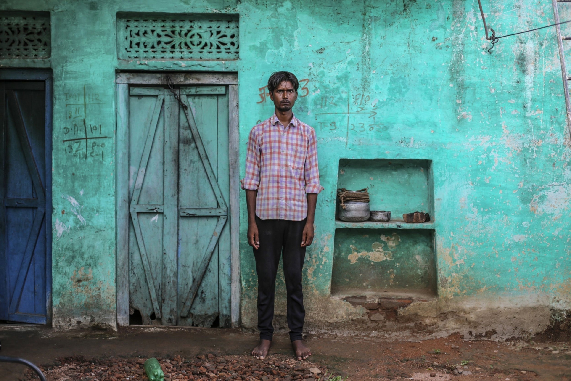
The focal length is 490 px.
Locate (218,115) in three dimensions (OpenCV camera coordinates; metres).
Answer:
(-0.59, -0.67, 4.30)

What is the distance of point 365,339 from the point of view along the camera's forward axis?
4.15m

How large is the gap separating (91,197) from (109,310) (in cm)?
99

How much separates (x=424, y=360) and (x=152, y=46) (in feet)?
11.3

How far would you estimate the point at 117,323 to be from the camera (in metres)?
4.30

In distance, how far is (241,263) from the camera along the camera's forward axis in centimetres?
422

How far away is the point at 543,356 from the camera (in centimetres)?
387

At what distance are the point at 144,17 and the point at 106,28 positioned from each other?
1.09ft

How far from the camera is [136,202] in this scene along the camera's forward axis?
435 cm

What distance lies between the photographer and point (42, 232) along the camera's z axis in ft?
14.4

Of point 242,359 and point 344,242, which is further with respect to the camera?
point 344,242

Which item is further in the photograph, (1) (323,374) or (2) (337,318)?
(2) (337,318)

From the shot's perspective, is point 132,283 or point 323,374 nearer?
point 323,374

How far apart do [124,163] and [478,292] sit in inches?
129

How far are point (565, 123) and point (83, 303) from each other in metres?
4.41

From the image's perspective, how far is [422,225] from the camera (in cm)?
417

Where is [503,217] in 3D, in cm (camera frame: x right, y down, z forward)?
(187, 23, 417)

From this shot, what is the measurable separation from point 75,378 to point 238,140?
7.20 ft

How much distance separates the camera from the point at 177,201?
4.35m

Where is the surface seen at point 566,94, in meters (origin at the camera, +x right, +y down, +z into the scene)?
(2.06, -0.71, 3.57)

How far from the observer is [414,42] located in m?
4.14
